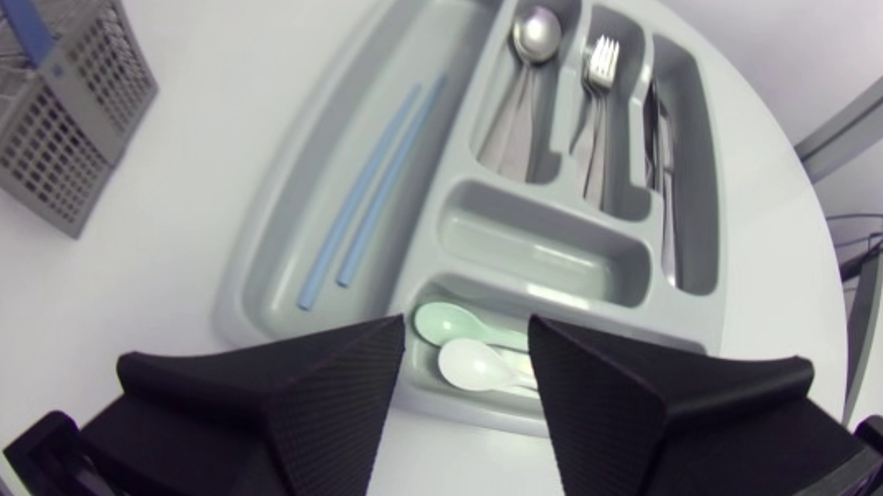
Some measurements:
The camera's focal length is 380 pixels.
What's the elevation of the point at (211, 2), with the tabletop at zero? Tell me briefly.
It's 0.000 m up.
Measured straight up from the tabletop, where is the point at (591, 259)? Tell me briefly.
It's 0.015 m up.
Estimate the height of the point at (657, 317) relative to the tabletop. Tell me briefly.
Its height is 0.041 m.
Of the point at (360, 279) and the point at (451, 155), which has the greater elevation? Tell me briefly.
The point at (451, 155) is higher.
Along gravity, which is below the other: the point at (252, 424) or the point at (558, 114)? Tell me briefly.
The point at (558, 114) is lower.
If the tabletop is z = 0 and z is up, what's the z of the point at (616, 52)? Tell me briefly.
Its height is 0.023 m.
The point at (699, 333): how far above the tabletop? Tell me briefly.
Its height is 0.041 m.
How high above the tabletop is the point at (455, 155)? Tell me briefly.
It's 0.047 m up.
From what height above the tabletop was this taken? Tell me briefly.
The camera is at 0.210 m.
